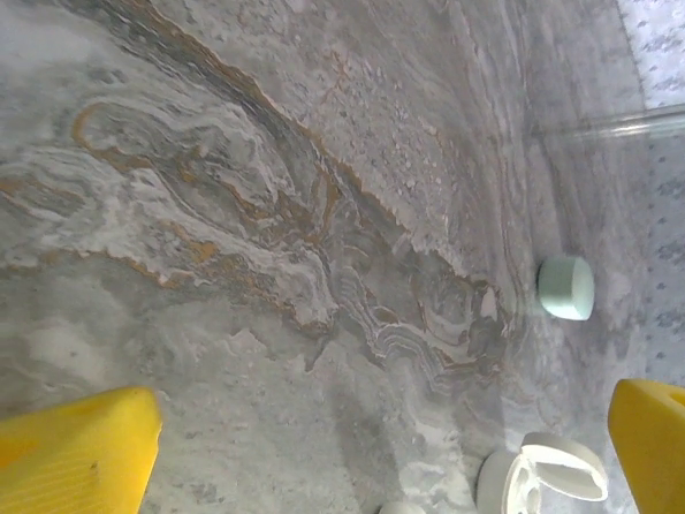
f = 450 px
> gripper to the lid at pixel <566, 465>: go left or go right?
right
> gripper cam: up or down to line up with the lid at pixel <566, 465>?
down
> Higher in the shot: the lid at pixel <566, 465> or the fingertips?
the fingertips
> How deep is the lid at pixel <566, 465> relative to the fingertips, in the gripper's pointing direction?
about 9.3 centimetres
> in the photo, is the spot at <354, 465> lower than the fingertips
yes
